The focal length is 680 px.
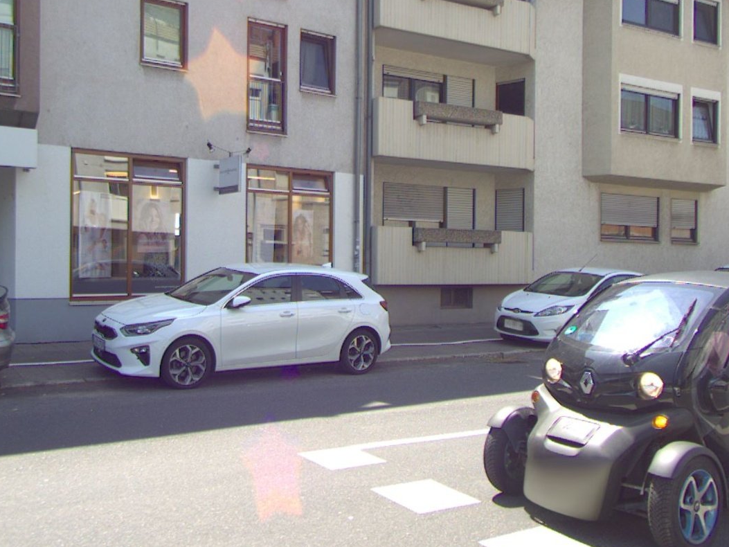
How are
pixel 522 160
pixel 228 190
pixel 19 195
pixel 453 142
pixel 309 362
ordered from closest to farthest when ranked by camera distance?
pixel 309 362 → pixel 19 195 → pixel 228 190 → pixel 453 142 → pixel 522 160

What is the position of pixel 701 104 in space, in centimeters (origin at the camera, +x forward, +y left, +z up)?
(2162, -987, 482)

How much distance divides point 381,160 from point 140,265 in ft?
20.6

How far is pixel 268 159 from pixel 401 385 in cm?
673

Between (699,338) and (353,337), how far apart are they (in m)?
5.76

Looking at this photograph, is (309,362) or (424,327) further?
(424,327)

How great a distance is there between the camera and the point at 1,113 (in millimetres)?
10020

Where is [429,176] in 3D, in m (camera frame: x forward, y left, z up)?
(17.75, -1.60, 2.38)

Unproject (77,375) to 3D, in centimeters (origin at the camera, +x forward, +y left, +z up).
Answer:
(825, 362, -125)

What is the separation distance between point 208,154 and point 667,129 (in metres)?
13.9

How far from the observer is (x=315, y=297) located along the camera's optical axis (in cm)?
941

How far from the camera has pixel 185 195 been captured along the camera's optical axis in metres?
12.6

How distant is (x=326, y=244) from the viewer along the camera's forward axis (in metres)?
14.9

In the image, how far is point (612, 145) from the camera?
1903 centimetres

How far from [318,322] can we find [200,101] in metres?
5.77

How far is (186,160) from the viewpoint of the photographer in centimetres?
1264

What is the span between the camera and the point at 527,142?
59.3 feet

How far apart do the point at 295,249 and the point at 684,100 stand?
42.1 ft

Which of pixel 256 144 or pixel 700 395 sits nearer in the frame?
pixel 700 395

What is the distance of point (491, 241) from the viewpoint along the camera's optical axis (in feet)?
55.7

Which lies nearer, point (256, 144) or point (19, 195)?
point (19, 195)

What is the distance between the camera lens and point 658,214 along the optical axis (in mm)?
21147

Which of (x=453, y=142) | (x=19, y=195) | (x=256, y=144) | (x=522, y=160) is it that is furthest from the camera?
(x=522, y=160)
